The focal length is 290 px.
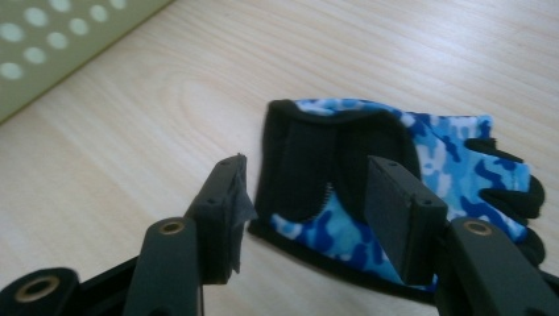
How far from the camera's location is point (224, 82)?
0.176m

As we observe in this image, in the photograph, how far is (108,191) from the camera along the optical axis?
0.148m

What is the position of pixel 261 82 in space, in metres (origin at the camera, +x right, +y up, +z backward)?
(-0.010, 0.046, -0.174)

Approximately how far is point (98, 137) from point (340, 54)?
0.504 ft

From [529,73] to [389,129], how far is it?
0.329 ft

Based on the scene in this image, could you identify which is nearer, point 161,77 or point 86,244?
point 86,244

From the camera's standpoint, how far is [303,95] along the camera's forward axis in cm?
16.7

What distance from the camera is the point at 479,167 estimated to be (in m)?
0.129

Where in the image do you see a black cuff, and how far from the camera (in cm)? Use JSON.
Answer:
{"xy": [298, 166], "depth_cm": 12.7}

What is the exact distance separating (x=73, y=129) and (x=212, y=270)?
0.491ft

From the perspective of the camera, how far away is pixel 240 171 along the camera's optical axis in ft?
0.311

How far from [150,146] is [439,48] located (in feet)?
0.598

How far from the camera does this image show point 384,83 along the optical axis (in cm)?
16.7

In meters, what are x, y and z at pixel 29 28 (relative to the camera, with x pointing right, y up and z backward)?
(-0.137, 0.071, -0.157)

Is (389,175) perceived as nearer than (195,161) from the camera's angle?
Yes

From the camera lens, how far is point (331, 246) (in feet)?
0.382

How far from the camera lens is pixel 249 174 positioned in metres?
0.147

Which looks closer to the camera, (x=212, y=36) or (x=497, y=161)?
(x=497, y=161)
